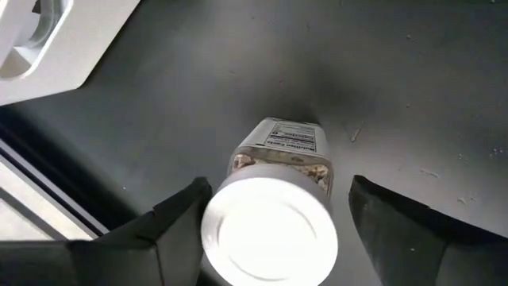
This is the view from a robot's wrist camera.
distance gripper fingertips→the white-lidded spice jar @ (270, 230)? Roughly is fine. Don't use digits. Three centimetres
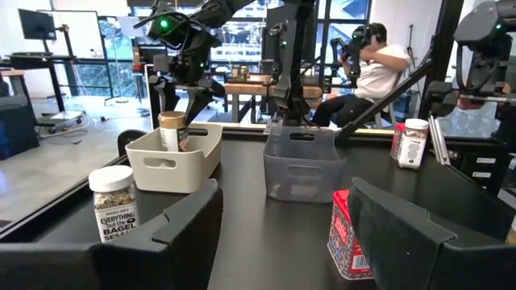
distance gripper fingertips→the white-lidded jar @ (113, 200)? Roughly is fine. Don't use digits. Thirty centimetres
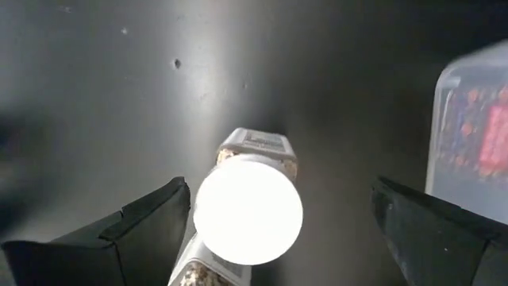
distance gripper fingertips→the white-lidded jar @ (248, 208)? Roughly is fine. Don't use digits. Three centimetres
